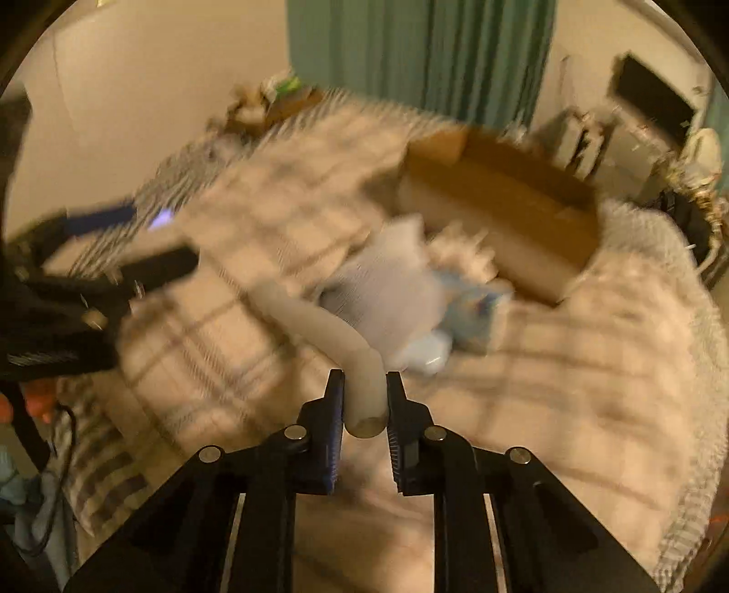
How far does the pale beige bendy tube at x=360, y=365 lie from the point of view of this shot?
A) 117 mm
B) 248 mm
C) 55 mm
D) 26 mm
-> A) 117 mm
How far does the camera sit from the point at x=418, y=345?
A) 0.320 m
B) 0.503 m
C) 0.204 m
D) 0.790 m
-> C) 0.204 m
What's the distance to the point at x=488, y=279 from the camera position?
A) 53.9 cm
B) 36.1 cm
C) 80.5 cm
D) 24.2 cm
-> D) 24.2 cm
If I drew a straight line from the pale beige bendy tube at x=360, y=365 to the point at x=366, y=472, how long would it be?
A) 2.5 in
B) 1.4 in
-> A) 2.5 in
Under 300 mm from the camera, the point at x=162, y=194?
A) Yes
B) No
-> B) No
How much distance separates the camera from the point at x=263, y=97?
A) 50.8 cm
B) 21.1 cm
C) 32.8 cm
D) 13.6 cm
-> A) 50.8 cm
